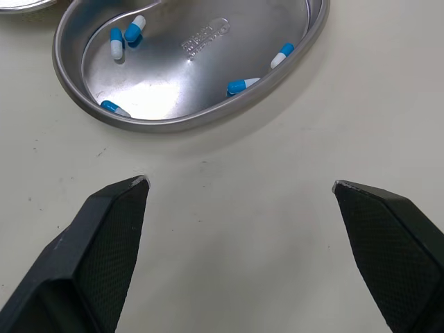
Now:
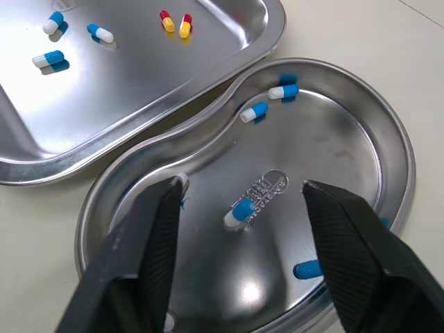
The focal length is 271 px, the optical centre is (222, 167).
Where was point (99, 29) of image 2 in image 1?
out of view
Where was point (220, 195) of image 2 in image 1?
[172, 36]
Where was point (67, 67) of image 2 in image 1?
out of view
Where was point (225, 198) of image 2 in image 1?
[176, 38]
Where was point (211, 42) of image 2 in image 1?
out of view
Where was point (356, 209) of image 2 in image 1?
on the gripper
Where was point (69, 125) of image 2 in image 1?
out of view
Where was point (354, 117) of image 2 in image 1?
out of view
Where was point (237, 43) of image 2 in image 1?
out of view
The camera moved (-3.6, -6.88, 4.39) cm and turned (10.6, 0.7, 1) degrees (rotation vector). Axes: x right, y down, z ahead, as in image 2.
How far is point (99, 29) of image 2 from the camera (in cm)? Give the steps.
Same point in image 1: out of view, so can't triangulate
Depth by eye ≈ 19.7 cm
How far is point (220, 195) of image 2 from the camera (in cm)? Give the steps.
Same point in image 1: (172, 36)
Lens distortion: small
With the camera's turn undone = (172, 36) rotated by (-10.6, -0.7, -1) degrees = (170, 94)
Parallax in y = 94 − 195 = -101 px
Pixels from centre = 94 − 167 = -73 px
Depth = (focal length × move down − pixels from centre × move ahead) ÷ parallax = (271 × (-6.88) − (-73) × 4.39) ÷ (-101) = (-1864.48 − (-320.47)) ÷ (-101) = -1544.01 ÷ (-101) = 15.3 cm
